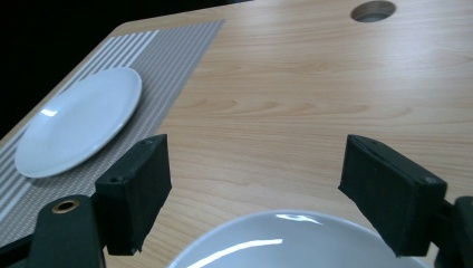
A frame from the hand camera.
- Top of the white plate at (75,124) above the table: 1.7 cm
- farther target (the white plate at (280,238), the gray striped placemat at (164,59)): the gray striped placemat
